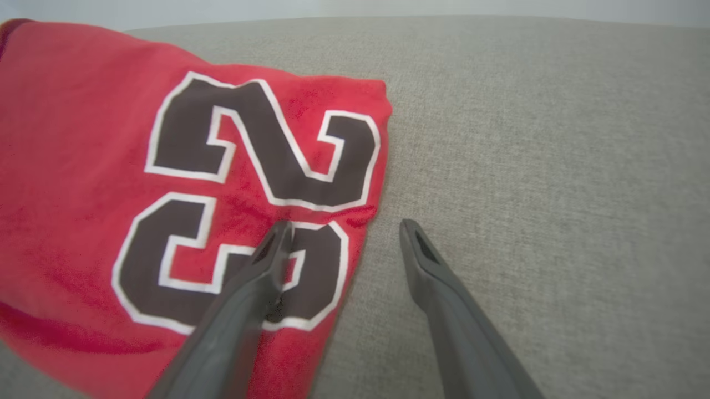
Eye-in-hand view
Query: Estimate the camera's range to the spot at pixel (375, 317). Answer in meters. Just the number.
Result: 0.094
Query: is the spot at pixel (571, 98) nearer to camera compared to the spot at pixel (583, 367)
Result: Nope
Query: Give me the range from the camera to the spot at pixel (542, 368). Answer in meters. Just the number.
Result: 0.080
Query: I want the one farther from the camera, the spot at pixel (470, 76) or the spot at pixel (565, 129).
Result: spot at pixel (470, 76)
